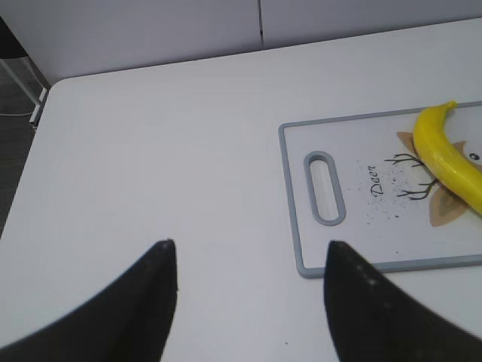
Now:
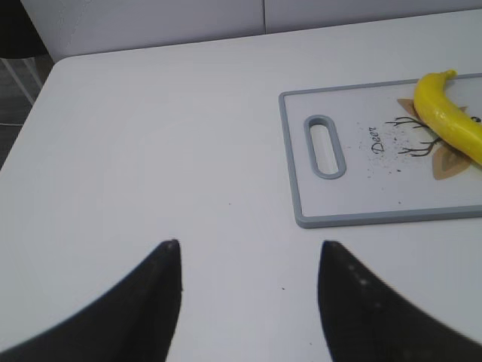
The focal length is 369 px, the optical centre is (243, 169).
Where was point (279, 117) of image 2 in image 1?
[279, 152]
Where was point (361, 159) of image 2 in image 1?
[361, 202]
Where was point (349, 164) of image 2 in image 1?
[349, 208]
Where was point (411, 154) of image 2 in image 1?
[409, 197]
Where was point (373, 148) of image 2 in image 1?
[372, 190]
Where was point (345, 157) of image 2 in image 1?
[344, 200]
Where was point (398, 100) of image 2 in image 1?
[398, 134]
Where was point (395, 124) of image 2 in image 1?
[394, 162]
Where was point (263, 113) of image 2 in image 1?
[263, 147]
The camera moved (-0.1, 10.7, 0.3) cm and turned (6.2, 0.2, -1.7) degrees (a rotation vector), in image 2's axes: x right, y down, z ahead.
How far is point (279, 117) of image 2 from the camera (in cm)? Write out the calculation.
Same point in image 1: (279, 152)
Lens distortion: small
Corrected for the turn = (279, 152) rotated by (-6.2, -0.2, 1.7) degrees = (278, 193)
Shift in y = 193 - 117 = 76 px
Pixels from centre = 193 - 169 = 24 px
Depth = (focal length * move down - pixels from centre * move ahead) / shift = (369 * 10.7 - 24 * 0.3) / 76 = (3948.3 - 7.2) / 76 = 3941.1 / 76 = 51.9 cm
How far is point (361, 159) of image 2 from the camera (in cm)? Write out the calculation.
Same point in image 1: (361, 202)
Lens distortion: small
Corrected for the turn = (361, 202) rotated by (-6.2, -0.2, 1.7) degrees = (360, 246)
Shift in y = 246 - 159 = 87 px
Pixels from centre = 246 - 169 = 77 px
Depth = (focal length * move down - pixels from centre * move ahead) / shift = (369 * 10.7 - 77 * 0.3) / 87 = (3948.3 - 23.1) / 87 = 3925.2 / 87 = 45.1 cm
